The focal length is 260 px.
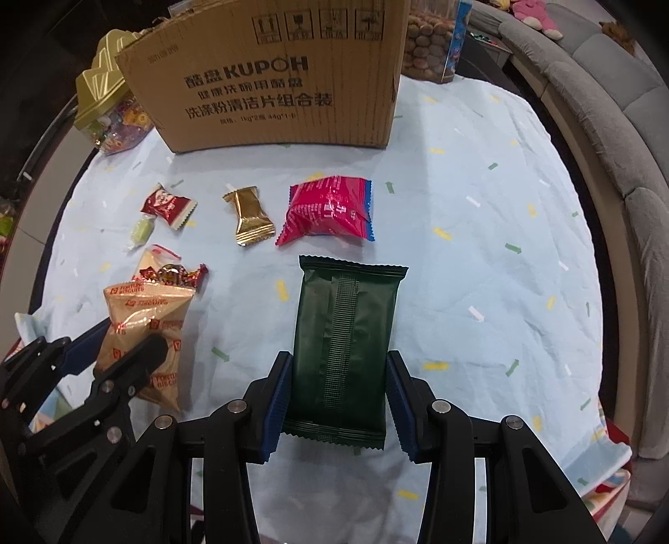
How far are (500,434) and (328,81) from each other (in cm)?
22.0

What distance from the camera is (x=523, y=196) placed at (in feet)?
0.628

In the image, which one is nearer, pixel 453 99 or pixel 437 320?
pixel 437 320

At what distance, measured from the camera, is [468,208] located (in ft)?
0.617

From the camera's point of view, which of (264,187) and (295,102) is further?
(264,187)

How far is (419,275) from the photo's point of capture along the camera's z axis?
0.569 feet

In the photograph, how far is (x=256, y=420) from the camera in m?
0.072

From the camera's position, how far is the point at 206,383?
0.157 m

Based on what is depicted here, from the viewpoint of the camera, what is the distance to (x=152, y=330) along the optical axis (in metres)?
0.112

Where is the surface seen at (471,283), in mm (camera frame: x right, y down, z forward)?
(96, -3, 170)

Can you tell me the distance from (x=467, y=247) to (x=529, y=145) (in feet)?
0.655

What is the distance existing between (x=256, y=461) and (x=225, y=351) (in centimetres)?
11.5

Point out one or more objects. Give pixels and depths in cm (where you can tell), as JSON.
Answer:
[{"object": "dark green packet", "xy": [344, 334], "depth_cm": 11.7}, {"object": "grey sofa", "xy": [606, 104]}]

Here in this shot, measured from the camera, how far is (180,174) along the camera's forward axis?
0.213 m

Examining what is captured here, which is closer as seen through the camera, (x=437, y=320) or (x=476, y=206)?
(x=437, y=320)

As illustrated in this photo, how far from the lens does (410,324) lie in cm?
16.4

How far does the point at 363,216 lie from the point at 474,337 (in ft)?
0.367

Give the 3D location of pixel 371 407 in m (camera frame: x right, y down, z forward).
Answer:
(0.015, 0.055, 0.109)
